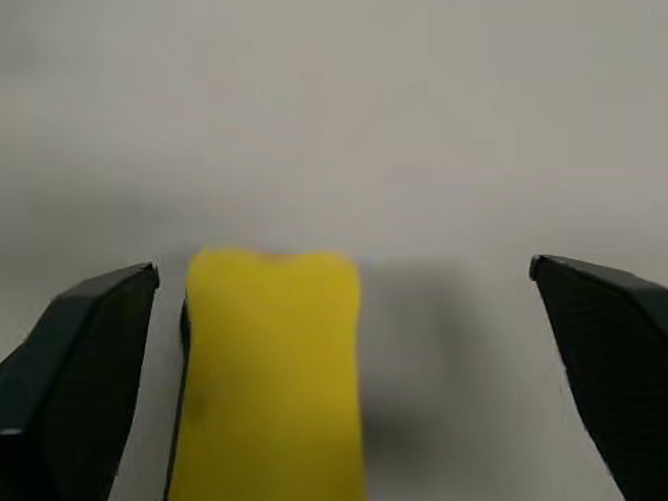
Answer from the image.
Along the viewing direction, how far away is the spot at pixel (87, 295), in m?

0.07m

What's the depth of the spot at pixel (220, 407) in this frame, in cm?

9cm

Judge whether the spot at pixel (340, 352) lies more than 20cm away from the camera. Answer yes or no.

no

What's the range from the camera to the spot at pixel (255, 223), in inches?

5in

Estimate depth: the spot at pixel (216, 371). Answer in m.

0.10m

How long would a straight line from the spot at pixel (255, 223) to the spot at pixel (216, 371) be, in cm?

4cm

